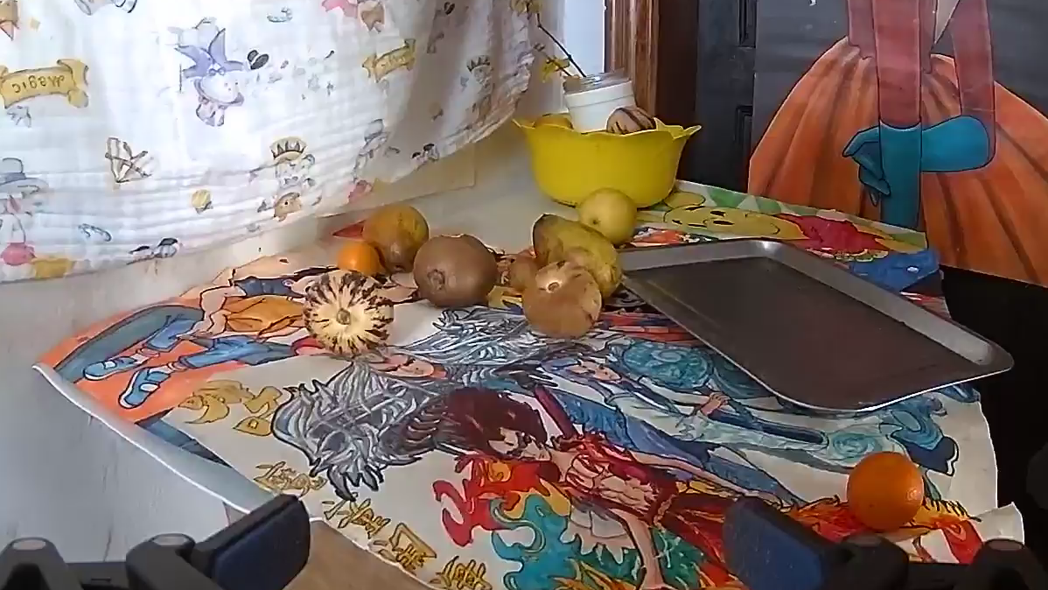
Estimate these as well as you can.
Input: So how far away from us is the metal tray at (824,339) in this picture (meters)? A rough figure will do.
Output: 0.39 m
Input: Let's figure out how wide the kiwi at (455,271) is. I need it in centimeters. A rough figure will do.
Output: 6 cm
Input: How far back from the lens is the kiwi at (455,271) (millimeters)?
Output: 422 mm
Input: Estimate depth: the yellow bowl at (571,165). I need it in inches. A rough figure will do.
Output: 27 in
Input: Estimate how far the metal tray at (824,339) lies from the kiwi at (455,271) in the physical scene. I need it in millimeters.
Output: 248 mm
